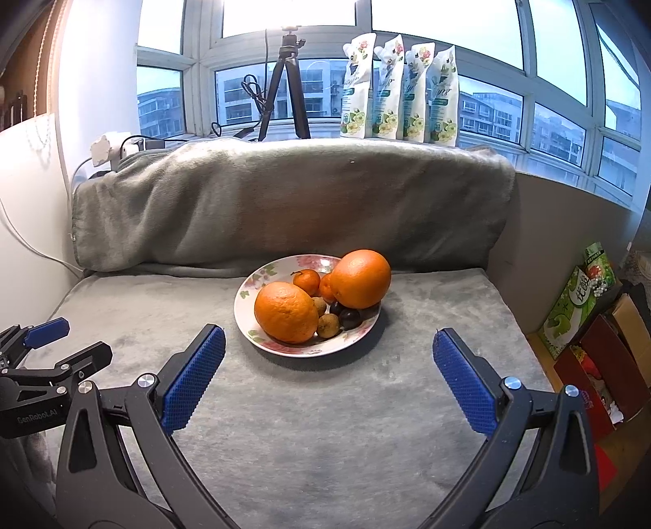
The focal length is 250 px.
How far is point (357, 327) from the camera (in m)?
0.268
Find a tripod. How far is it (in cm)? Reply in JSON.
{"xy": [296, 89], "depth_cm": 33.5}
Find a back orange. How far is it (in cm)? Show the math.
Pixel: (360, 279)
Opposite edges: (339, 301), (383, 257)
Size in the image = sqrt((383 - 339)^2 + (301 - 257)^2) = 62 px
Actual size: about 6.9 cm
Depth = focal length * actual size / size in the image = 250 * 6.9 / 62 = 27.8 cm
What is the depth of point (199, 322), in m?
0.296
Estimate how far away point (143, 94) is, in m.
0.623
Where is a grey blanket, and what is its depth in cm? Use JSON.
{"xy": [366, 427], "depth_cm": 18.5}
